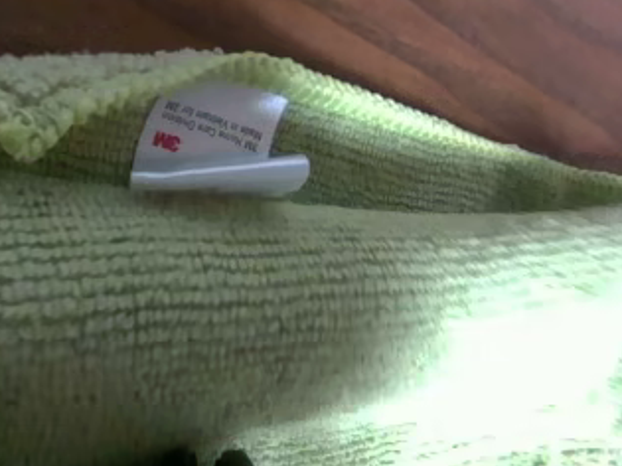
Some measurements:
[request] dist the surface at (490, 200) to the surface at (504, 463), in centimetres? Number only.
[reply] 5.7
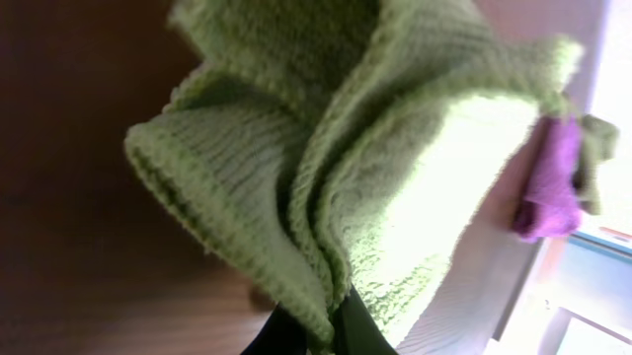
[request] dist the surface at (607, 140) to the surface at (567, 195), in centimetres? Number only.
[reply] 12.4
